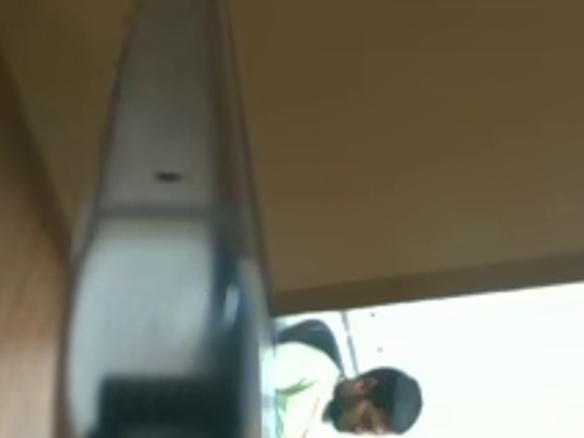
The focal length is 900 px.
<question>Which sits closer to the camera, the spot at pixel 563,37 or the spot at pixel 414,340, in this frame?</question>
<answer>The spot at pixel 563,37.</answer>
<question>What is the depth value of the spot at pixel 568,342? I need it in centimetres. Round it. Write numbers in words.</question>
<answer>Two hundred ninety-one centimetres.</answer>
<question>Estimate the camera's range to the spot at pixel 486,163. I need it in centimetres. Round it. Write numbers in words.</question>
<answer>Ninety centimetres.</answer>
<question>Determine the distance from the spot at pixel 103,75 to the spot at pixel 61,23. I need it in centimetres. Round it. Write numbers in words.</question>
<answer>Six centimetres.</answer>
